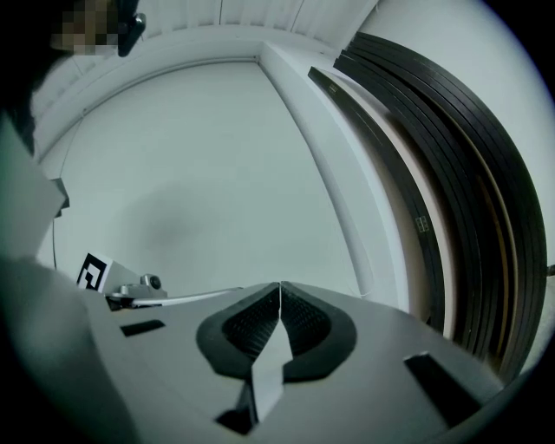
Q1. Estimate the camera's range to point (x=351, y=132). [cm] Reply in plain English.
A1. Roughly 44.5 cm.

Q2. What's the distance from my viewpoint to point (x=345, y=128) in cm? Reply in plain English.
A2. Around 44.9 cm.

Q3. Length of the straight line joining point (x=351, y=132) and point (x=345, y=138) in cm? Reply in plain English.
A3. I'd say 4.7 cm.

Q4. What is the distance between the camera and point (x=330, y=104) in cm? Reply in plain English.
A4. Looks like 46.5 cm.

